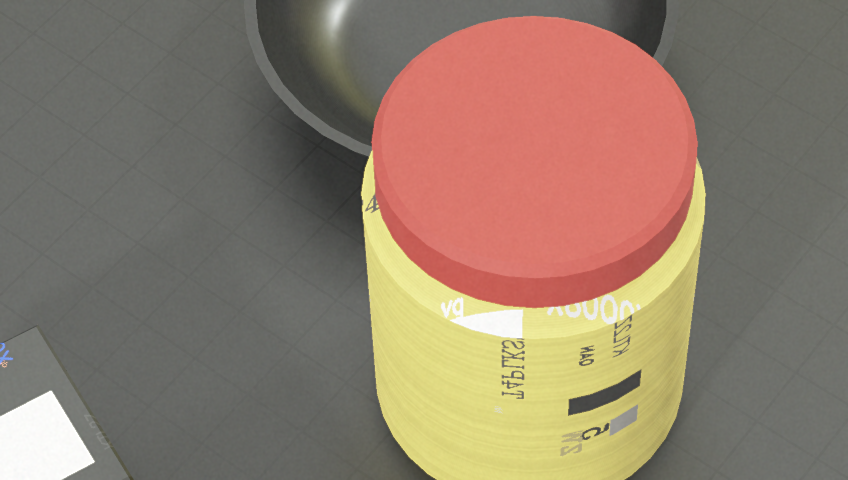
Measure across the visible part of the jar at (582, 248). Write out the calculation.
Real span ~ 6.9 cm
Opposite edges: (366, 248), (699, 248)
Span in the image = 699 - 366 = 333 px
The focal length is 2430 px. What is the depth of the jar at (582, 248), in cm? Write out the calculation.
Depth = focal length * real span / span in the image = 2430 * 6.9 / 333 = 50.4 cm
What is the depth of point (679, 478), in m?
0.561
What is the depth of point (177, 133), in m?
0.620
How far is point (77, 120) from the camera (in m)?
0.623
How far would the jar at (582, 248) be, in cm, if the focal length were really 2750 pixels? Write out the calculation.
Depth = focal length * real span / span in the image = 2750 * 6.9 / 333 = 57.0 cm
